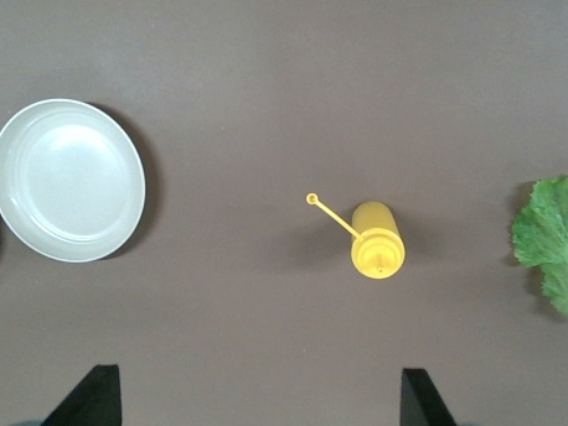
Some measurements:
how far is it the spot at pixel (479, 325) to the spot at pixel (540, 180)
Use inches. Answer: approximately 7.3 inches
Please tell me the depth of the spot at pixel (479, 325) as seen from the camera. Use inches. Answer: approximately 22.5 inches
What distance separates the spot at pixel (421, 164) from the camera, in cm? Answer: approximately 54.2 centimeters
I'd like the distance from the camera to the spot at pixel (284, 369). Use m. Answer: approximately 0.617 meters
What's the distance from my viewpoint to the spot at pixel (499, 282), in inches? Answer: approximately 22.0 inches
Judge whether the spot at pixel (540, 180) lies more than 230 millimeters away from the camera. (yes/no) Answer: yes
